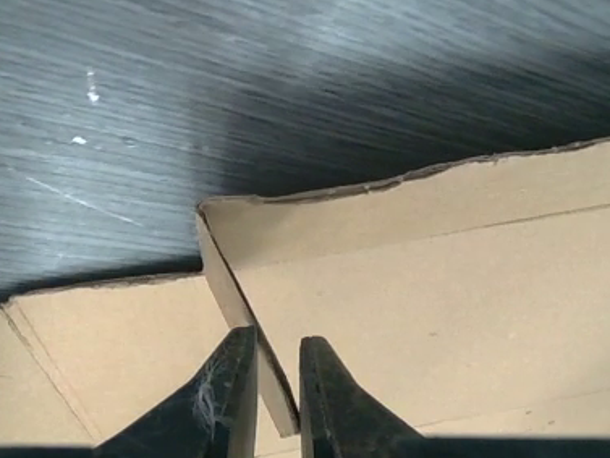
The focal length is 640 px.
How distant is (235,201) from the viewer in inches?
7.40

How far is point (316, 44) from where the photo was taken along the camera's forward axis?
0.158m

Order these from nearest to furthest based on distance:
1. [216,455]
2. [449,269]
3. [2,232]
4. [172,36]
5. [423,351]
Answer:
1. [216,455]
2. [172,36]
3. [2,232]
4. [449,269]
5. [423,351]

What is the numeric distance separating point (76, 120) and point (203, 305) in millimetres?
87

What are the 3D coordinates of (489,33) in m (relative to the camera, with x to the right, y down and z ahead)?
(0.047, -0.050, 0.165)

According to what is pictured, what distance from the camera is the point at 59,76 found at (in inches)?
5.87

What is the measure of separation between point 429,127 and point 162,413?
12.5cm

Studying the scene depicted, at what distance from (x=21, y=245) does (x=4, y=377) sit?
73 mm

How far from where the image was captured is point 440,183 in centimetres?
19.6

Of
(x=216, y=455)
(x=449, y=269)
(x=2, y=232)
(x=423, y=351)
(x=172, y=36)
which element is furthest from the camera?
(x=423, y=351)

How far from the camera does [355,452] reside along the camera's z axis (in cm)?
7.6

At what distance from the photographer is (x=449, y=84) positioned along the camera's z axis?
17.6 centimetres

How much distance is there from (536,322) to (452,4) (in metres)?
0.172

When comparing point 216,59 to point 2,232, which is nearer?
point 216,59

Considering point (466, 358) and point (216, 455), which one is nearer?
point (216, 455)

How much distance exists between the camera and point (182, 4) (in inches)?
5.60

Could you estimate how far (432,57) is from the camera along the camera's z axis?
0.168 m

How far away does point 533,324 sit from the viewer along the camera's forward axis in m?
0.284

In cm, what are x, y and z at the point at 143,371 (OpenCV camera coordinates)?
(-6.5, 5.7, 25.0)

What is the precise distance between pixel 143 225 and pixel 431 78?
9.4 centimetres

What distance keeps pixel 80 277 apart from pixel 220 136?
7.3 cm

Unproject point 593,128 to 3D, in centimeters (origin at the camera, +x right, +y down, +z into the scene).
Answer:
(8.9, -3.1, 20.1)
